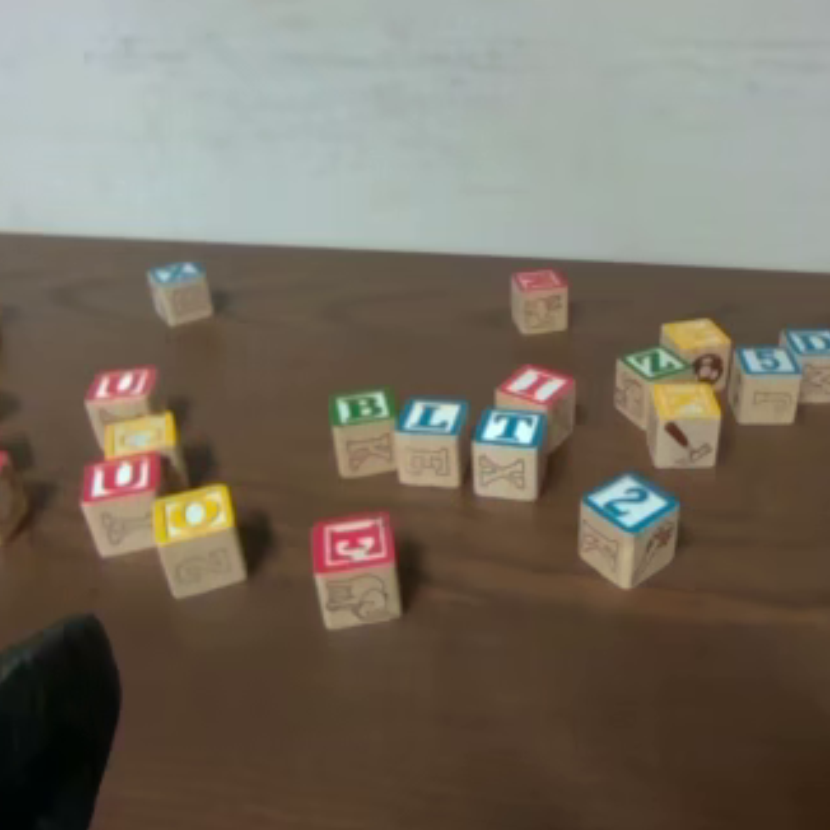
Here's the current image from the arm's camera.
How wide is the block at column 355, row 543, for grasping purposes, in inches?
1.1 inches

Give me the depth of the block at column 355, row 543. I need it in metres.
0.313 metres

